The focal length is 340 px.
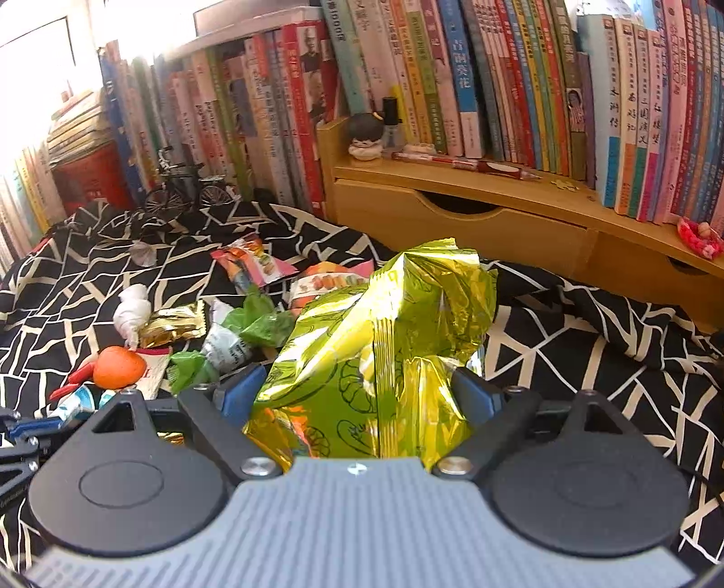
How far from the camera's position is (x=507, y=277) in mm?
249

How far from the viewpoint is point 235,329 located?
0.24 m

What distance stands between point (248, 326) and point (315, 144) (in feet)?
0.57

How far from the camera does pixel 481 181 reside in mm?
263

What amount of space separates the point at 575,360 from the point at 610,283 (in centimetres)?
8.5

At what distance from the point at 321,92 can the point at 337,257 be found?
156 millimetres

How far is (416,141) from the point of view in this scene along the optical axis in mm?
302

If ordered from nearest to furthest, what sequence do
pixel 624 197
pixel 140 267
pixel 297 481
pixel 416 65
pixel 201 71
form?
pixel 297 481
pixel 624 197
pixel 416 65
pixel 201 71
pixel 140 267

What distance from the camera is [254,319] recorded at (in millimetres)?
236

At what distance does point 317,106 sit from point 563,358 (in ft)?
0.98

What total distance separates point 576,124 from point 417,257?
234 mm

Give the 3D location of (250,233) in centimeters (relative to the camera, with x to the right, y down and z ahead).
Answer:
(-12.2, -6.4, 36.3)

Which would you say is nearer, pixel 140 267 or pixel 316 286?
pixel 316 286

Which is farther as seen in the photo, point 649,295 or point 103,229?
point 103,229

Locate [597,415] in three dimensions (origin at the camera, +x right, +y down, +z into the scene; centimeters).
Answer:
(6.3, 3.3, 6.8)

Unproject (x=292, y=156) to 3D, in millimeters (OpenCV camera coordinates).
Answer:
(-72, -145, 340)

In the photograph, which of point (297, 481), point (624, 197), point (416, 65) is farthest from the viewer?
point (416, 65)

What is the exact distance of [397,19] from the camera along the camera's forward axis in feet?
0.75

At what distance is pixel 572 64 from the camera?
0.639ft

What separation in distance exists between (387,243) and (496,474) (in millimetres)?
279

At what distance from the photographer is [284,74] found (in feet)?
0.90

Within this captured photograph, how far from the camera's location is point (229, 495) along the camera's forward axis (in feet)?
0.15

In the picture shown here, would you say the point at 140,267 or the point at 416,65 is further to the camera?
the point at 140,267
